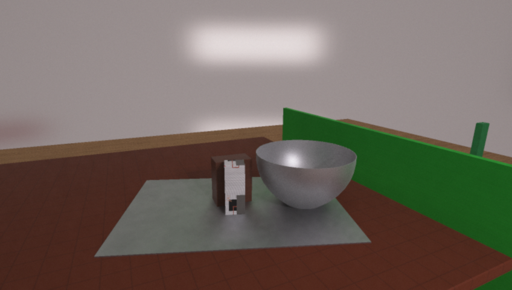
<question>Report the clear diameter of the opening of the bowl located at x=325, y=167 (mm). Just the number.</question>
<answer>246</answer>
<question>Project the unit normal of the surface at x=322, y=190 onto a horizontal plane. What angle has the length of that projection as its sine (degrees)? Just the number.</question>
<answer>71</answer>
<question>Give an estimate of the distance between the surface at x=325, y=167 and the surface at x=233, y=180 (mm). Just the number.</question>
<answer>299</answer>
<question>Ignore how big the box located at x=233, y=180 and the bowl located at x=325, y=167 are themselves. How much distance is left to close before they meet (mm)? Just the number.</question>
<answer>35</answer>
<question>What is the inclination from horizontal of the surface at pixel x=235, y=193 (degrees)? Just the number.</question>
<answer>90</answer>
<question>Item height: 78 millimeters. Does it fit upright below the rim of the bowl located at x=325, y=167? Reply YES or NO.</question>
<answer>YES</answer>
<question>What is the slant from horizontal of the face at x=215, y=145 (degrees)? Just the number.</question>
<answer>0</answer>
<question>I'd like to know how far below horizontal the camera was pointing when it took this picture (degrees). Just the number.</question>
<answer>15</answer>
